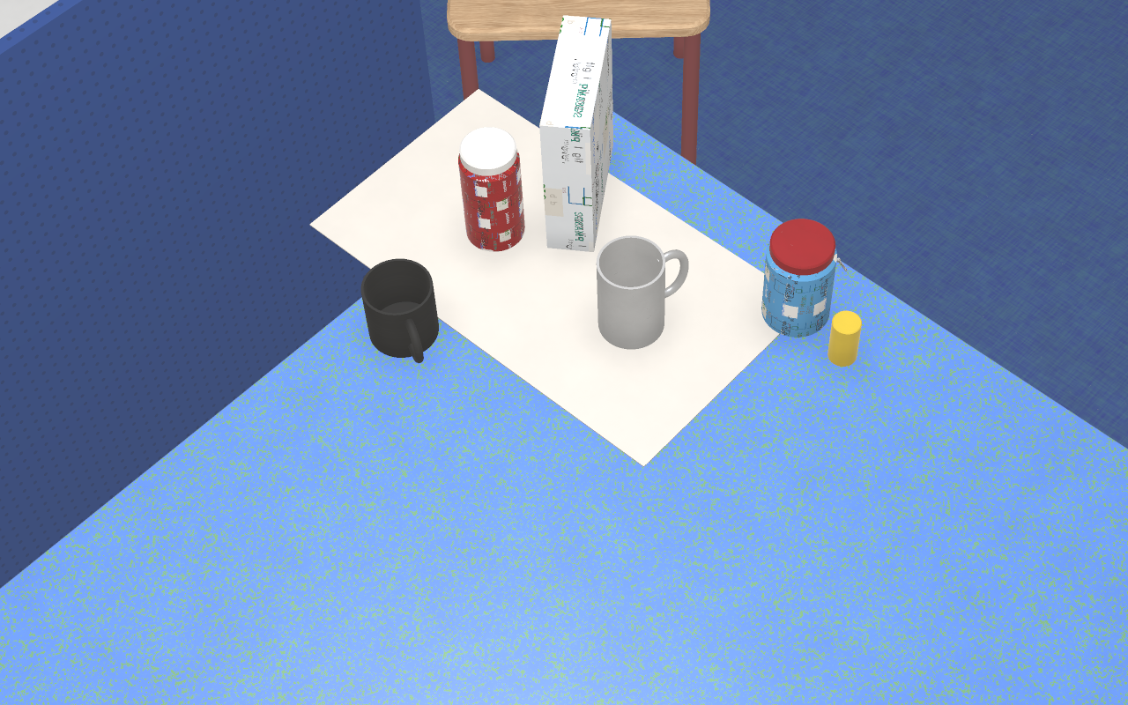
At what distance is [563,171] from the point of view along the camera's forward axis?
2.125 m

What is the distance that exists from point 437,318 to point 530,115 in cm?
154.8

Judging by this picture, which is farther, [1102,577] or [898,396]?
[898,396]

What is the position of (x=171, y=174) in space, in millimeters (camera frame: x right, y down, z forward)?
(-494, -223, 2382)

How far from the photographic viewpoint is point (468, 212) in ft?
7.204

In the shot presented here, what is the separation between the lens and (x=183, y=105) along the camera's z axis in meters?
2.326

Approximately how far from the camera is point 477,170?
2.124 meters

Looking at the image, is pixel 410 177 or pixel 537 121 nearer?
pixel 410 177

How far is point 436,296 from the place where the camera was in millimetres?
2202

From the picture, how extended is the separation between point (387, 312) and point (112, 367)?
20.26 inches

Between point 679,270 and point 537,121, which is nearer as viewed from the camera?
point 679,270

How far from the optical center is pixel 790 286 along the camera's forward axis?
6.800 ft

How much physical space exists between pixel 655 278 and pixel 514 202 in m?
0.187

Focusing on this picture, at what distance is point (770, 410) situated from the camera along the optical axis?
209.4 cm

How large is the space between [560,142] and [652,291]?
0.633 ft

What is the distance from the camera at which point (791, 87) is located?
3.669m

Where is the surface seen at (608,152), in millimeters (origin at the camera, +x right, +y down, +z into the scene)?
(54, -241, 2284)
